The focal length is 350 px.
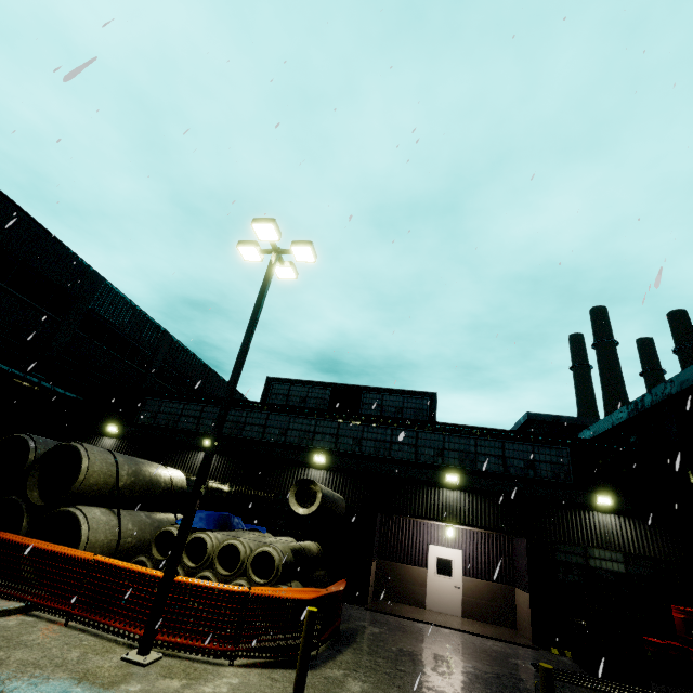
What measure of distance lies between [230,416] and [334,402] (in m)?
6.08

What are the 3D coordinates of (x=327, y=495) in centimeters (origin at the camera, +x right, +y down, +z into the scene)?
(-65, 512, 1191)

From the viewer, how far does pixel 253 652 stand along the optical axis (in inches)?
274

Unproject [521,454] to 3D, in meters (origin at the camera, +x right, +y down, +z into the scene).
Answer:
(7.89, 4.86, 15.62)

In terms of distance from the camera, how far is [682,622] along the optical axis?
37.6ft

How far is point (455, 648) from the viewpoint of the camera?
10.6 metres

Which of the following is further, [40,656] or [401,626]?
[401,626]

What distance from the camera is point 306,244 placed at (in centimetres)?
1027

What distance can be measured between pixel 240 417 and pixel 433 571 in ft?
39.0

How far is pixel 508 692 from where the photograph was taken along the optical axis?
7.95 meters

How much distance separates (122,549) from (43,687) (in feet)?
21.2

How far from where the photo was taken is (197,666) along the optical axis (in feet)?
21.3

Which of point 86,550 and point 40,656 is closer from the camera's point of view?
point 40,656

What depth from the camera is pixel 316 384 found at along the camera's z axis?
72.1 feet

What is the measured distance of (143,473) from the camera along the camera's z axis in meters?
13.0

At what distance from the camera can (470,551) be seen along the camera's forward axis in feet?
51.6

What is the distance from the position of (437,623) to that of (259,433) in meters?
11.1

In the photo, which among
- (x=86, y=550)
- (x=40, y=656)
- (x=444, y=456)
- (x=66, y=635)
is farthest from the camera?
(x=444, y=456)

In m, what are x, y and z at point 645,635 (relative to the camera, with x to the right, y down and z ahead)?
(10.49, 10.11, 12.14)

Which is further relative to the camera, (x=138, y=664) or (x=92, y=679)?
(x=138, y=664)

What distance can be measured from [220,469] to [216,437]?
10.6 metres

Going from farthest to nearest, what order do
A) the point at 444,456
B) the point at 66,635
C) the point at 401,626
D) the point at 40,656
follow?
1. the point at 444,456
2. the point at 401,626
3. the point at 66,635
4. the point at 40,656

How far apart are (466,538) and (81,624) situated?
567 inches
